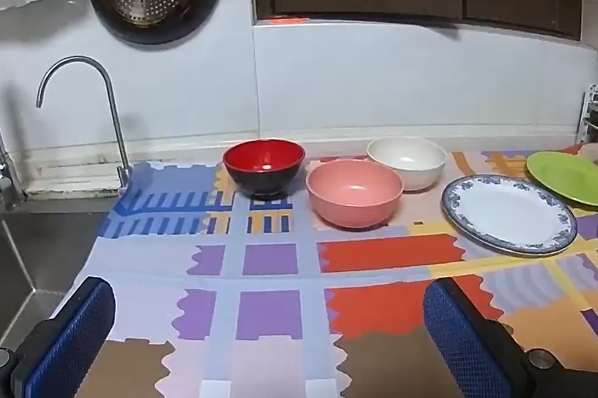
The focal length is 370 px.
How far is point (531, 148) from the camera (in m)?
0.62
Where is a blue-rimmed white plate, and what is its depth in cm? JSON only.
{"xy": [508, 214], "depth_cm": 44.3}
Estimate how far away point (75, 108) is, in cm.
60.5
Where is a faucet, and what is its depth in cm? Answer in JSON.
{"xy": [4, 186], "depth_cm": 54.2}
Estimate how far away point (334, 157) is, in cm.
62.6
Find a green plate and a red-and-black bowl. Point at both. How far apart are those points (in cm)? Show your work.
Green plate: pixel (569, 175), depth ~ 52.5 cm
Red-and-black bowl: pixel (258, 159), depth ~ 57.2 cm
Difference across the image ~ 56.8 cm
Depth difference = 57.2 - 52.5 = 4.7 cm
Straight-line distance = sqrt(difference across the image**2 + depth difference**2) = sqrt(56.8**2 + 4.7**2) = 57.0 cm
